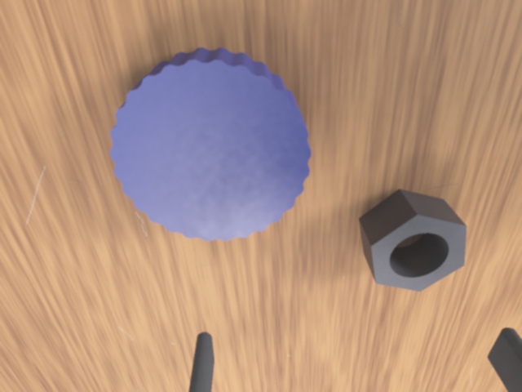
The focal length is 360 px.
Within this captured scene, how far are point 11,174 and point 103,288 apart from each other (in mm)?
59

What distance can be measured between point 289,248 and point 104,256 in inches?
2.93

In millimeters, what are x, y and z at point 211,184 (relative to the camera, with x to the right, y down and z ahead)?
(-15, -4, 108)

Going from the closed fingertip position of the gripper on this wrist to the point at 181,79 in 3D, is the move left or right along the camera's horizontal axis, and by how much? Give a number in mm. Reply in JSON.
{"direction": "left", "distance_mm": 53}

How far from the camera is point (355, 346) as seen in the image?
0.590 ft

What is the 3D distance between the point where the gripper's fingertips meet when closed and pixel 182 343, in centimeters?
8.9

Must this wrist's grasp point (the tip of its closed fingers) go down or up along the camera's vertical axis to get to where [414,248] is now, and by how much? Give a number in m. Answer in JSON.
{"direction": "up", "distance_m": 0.031}

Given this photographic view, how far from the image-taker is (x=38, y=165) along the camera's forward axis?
12.2 cm

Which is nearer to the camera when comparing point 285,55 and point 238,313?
point 285,55

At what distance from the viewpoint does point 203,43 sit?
103 millimetres

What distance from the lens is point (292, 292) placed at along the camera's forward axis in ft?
0.519

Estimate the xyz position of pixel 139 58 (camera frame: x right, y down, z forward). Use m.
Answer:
(-0.035, -0.040, 0.105)

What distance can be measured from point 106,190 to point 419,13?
0.376 ft

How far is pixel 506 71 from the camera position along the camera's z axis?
11.0 centimetres

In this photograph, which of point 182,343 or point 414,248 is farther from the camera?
point 182,343

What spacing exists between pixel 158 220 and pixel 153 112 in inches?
1.39

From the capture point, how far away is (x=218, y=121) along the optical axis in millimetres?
98

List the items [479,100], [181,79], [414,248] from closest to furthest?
1. [181,79]
2. [479,100]
3. [414,248]

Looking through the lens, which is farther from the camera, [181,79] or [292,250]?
[292,250]

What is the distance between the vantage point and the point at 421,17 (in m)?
0.102

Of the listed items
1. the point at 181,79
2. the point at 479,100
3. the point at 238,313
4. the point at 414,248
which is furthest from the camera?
the point at 238,313

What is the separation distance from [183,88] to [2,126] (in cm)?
6.6

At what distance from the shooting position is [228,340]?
0.573 feet

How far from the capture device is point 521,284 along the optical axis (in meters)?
0.160

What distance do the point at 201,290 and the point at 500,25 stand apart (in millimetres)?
141

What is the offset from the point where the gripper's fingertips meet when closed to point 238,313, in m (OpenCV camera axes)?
(-0.043, 0.002, 0.039)

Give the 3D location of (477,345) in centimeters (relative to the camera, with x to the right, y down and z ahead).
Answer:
(11.0, 7.6, 18.3)
